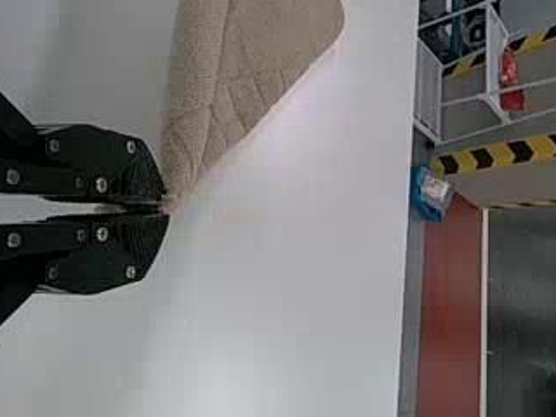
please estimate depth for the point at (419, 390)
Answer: It's roughly 1911 millimetres from the lens.
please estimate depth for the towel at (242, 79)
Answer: It's roughly 319 millimetres from the lens.
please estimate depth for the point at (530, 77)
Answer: It's roughly 1933 millimetres from the lens.
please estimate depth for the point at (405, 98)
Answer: It's roughly 512 millimetres from the lens.
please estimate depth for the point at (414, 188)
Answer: It's roughly 1981 millimetres from the lens.
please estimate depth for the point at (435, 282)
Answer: It's roughly 2134 millimetres from the lens.
